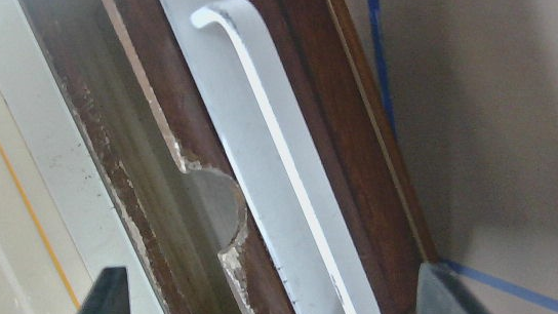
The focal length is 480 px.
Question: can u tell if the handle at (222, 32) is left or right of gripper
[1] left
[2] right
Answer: 1

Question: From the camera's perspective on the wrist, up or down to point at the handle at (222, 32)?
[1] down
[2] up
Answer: 2

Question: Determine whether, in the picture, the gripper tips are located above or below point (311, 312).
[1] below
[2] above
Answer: 2

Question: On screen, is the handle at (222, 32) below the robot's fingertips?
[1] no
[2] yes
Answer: 1

